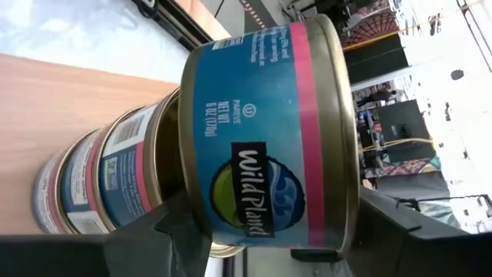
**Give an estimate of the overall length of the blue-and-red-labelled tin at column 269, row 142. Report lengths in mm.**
70

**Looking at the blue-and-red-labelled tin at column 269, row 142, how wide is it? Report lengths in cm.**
4.7

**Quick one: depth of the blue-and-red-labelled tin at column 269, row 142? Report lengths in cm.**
6.5

